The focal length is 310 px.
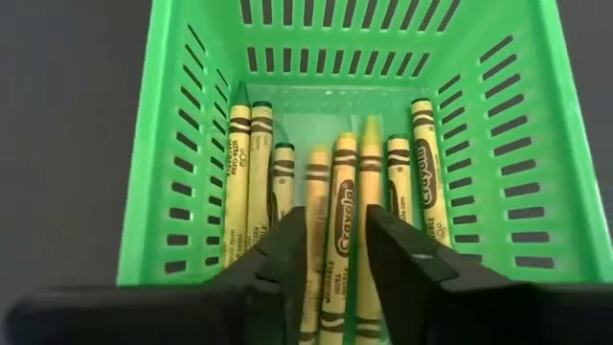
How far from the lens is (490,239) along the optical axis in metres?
0.10

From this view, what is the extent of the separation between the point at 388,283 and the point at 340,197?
0.04 meters

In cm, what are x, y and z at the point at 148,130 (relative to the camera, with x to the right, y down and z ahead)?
(-3.5, -0.9, 7.0)

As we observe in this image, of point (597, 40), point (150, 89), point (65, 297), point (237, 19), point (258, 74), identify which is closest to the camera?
point (65, 297)

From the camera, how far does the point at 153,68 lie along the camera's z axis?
74 mm

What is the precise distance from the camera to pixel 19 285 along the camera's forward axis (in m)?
0.12

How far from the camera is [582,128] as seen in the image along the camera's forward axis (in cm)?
7.9

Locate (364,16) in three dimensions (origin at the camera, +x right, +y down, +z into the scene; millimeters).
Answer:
(21, -55, 112)

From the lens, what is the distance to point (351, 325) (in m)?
0.11

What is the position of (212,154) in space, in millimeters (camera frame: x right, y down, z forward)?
(-32, -6, 108)

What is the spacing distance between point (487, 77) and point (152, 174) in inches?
4.32

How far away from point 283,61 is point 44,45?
0.355 ft

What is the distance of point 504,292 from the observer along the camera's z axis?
0.04 metres

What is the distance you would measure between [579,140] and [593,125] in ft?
0.32

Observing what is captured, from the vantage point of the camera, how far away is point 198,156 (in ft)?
0.31

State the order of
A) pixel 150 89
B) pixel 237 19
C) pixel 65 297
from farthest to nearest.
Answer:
pixel 237 19 → pixel 150 89 → pixel 65 297

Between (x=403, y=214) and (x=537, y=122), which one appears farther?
(x=403, y=214)

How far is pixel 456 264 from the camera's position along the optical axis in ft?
0.21

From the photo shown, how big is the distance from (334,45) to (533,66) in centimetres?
6.5

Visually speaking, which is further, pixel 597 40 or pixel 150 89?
pixel 597 40

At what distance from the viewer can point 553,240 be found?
0.08 meters

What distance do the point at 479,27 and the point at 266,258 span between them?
104 millimetres
